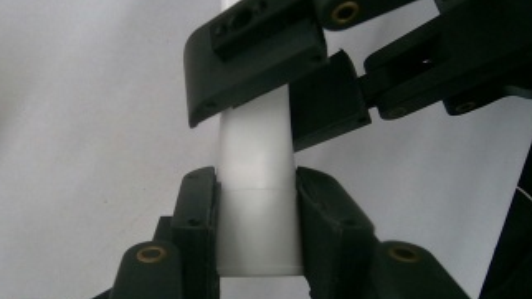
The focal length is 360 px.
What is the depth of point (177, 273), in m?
0.062
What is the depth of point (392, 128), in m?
0.188
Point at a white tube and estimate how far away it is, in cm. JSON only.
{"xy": [258, 246], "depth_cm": 8.1}
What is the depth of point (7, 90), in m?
0.172
